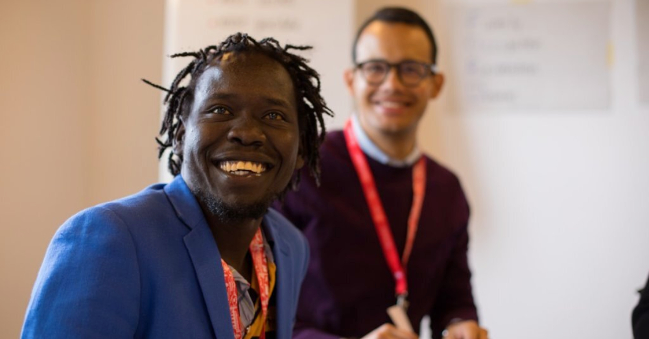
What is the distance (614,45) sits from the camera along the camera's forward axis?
3.08m

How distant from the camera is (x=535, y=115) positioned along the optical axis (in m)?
3.15

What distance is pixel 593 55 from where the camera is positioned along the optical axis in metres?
3.09

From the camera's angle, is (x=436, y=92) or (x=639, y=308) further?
(x=436, y=92)

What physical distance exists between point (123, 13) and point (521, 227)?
225 cm

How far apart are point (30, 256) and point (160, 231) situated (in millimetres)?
1558

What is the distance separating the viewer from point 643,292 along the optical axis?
1896mm

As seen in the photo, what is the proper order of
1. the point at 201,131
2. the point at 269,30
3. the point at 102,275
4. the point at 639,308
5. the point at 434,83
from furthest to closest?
the point at 269,30 > the point at 434,83 > the point at 639,308 > the point at 201,131 > the point at 102,275

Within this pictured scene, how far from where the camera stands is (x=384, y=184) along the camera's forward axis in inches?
87.4

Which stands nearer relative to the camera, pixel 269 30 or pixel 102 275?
pixel 102 275

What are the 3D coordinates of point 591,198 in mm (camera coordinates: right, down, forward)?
(1365, 149, 3107)

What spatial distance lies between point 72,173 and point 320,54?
4.09 feet

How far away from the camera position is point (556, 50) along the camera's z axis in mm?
3129

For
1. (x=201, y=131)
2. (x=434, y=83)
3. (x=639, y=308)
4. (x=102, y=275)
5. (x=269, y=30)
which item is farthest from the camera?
(x=269, y=30)

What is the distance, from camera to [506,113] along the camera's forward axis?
3.18 m

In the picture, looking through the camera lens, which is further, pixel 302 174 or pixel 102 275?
pixel 302 174

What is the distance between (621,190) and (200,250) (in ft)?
8.43

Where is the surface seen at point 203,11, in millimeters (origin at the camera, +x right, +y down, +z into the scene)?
(-554, -723, 2777)

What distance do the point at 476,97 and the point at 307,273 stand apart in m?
1.59

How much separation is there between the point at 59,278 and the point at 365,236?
4.13 feet

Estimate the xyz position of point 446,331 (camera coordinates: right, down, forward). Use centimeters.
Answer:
(41, 54, 204)

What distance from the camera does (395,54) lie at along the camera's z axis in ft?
7.10

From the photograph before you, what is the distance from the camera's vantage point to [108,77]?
2.86m
